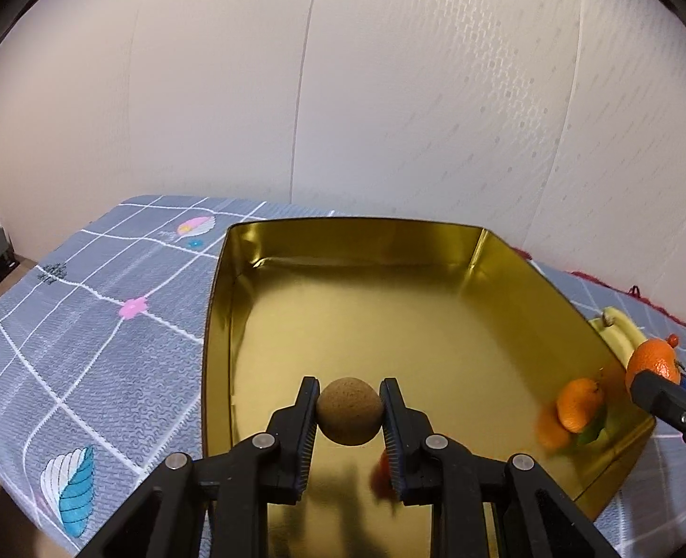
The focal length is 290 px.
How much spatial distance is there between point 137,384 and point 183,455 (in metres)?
0.122

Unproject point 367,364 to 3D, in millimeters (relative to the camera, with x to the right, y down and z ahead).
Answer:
(17, 57, 188)

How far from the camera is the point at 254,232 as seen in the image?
24.9cm

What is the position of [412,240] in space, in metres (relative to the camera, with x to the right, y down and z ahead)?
(0.071, -0.040, 0.290)

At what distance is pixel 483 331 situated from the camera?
0.230 m

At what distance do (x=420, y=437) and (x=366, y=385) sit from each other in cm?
3.0

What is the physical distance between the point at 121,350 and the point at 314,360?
0.148 meters

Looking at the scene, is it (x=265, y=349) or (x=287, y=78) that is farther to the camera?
(x=287, y=78)

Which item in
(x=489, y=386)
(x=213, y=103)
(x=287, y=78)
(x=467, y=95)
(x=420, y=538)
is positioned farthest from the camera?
(x=213, y=103)

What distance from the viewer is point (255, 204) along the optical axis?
1.337ft

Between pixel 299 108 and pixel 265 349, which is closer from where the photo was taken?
pixel 265 349

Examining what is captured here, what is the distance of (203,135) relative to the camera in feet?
1.368

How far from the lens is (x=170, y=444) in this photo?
0.118 metres

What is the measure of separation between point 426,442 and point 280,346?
5.44 inches

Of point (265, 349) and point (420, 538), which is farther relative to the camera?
point (265, 349)

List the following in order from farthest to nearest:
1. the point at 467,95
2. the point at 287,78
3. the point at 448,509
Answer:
1. the point at 287,78
2. the point at 467,95
3. the point at 448,509

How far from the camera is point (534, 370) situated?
0.195 metres

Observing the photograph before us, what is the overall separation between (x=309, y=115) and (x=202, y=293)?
305 mm

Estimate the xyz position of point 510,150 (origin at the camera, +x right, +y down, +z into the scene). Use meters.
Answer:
(0.240, -0.193, 0.340)

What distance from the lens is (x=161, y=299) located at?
8.43 inches

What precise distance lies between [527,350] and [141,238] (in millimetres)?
447

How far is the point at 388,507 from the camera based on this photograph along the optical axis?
110 millimetres

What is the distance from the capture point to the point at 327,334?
0.207 meters
